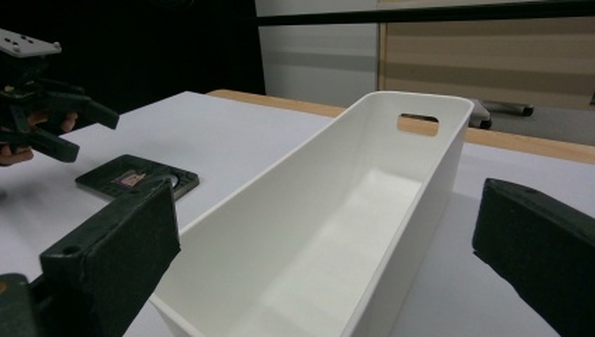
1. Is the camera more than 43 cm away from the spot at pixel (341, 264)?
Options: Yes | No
No
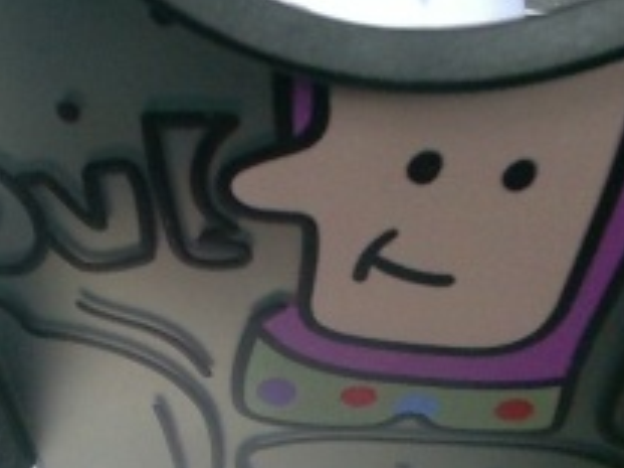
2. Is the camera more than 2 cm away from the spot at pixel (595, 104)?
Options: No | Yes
Yes
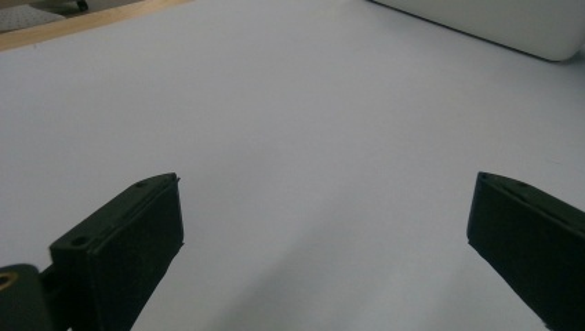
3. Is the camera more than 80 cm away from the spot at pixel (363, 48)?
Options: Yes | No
No
